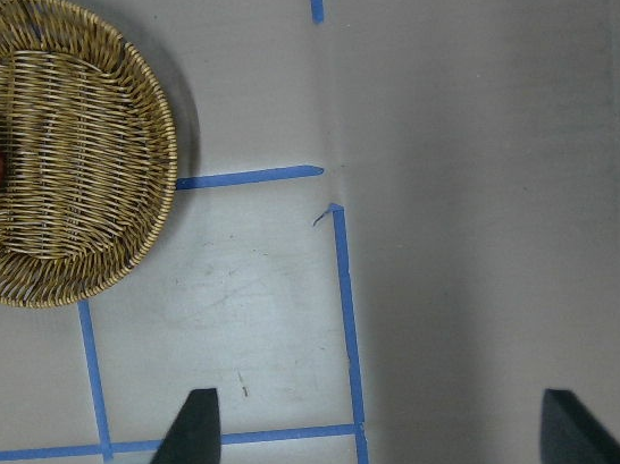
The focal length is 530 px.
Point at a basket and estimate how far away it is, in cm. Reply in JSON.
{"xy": [68, 100], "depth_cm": 44.4}
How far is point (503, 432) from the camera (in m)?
0.47
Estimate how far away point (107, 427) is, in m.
0.48
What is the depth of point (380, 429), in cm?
47.6
